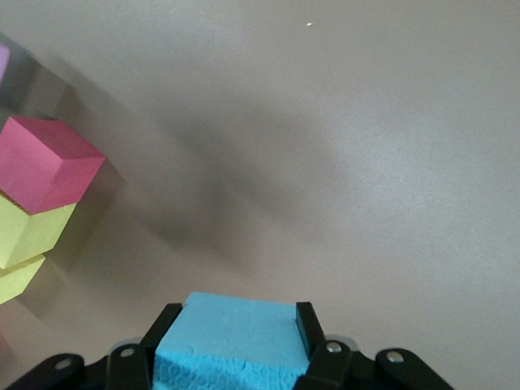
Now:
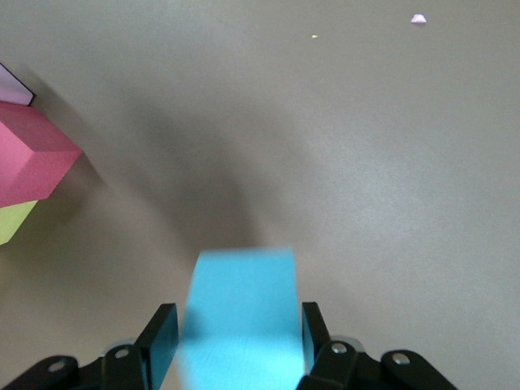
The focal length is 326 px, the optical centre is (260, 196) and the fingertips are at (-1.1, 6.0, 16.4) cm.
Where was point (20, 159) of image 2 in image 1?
[52, 167]
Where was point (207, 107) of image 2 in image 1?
[215, 105]
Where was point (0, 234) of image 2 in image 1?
[45, 240]
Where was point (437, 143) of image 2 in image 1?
[443, 112]
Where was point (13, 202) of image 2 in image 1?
[49, 208]
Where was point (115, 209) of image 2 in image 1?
[141, 211]
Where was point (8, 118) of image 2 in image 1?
[39, 131]
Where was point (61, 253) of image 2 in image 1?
[98, 254]
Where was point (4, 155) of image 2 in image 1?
[38, 164]
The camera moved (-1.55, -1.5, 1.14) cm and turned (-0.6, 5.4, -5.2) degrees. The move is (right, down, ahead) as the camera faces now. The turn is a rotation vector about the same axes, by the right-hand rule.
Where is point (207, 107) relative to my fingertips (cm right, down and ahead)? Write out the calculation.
Match in image 1: (215, 105)
Lens distortion: small
With the camera's turn undone = (215, 105) rotated by (0.6, -5.4, 5.2) degrees = (192, 95)
Shift in x = 192 - 207 = -15 px
Pixels from centre = 192 - 260 = -68 px
Depth = (focal length * move right - pixels from centre * move ahead) / shift = (326 * (-1.55) - (-68) * 1.14) / (-15) = (-505.3 - (-77.52)) / (-15) = -427.78 / (-15) = 28.5 cm
Right of the camera = (x - centre x) * depth / focal length = (207 - 260) * 28.5 / 326 = -4.6 cm
Down from the camera = (y - centre y) * depth / focal length = (107 - 196) * 28.5 / 326 = -7.8 cm
From the fingertips = (right, down, depth) - fingertips = (-4.6, -7.8, 28.5) - (-1.1, 6.0, 16.4) = (-3.5, -13.8, 12.1) cm
Would the fingertips close on that exact spot? no
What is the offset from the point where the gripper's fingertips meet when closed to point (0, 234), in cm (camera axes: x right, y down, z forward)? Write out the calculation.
Match in image 1: (45, 240)
Lens distortion: small
With the camera's turn undone = (45, 240) rotated by (0.6, -5.4, 5.2) degrees = (-5, 217)
Shift in y = 217 - 234 = -17 px
Pixels from centre = 217 - 196 = 21 px
Depth = (focal length * move down - pixels from centre * move ahead) / shift = (326 * (-1.5) - 21 * 1.14) / (-17) = (-489 - 23.94) / (-17) = -512.94 / (-17) = 30.2 cm
Right of the camera ~ -24.4 cm
Down from the camera ~ 3.5 cm
From the fingertips = (right, down, depth) - fingertips = (-24.4, 3.5, 30.2) - (-1.1, 6.0, 16.4) = (-23.3, -2.5, 13.8) cm
Would the fingertips close on that exact spot? no
